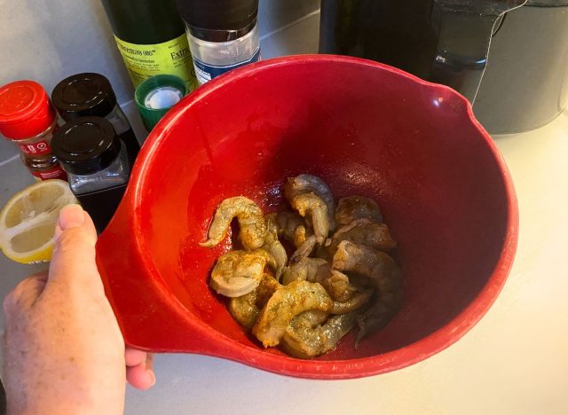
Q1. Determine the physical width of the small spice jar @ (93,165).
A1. The physical width of the small spice jar @ (93,165) comes out to 40 mm.

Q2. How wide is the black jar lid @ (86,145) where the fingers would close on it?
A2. The black jar lid @ (86,145) is roughly 44 mm across.

